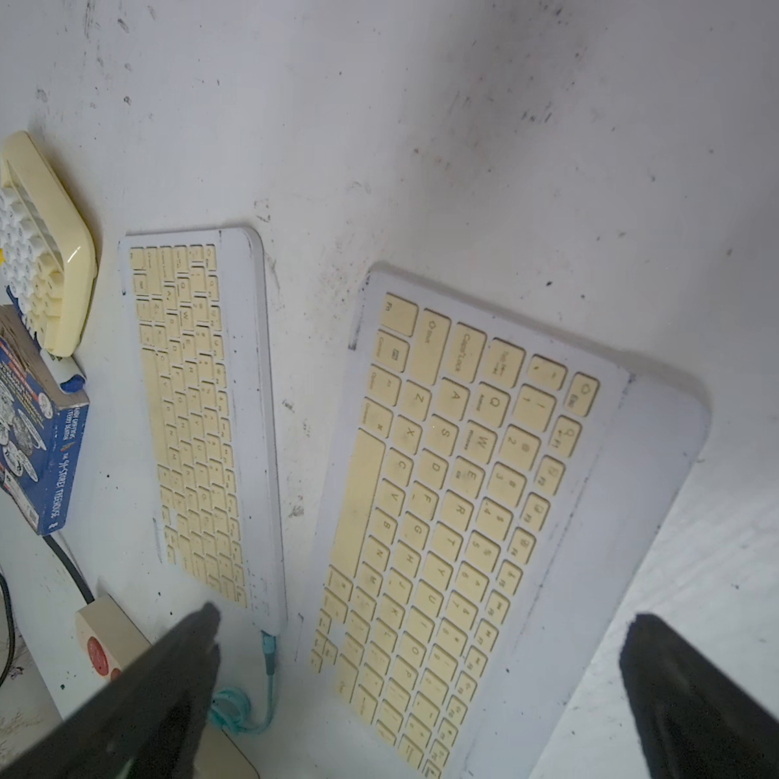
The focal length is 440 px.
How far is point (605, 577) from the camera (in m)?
0.175
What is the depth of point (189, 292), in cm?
28.5
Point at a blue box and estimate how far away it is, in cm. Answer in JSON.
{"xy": [34, 417], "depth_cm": 41.5}
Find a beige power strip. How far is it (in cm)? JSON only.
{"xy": [111, 639], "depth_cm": 42.5}
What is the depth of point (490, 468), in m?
0.192
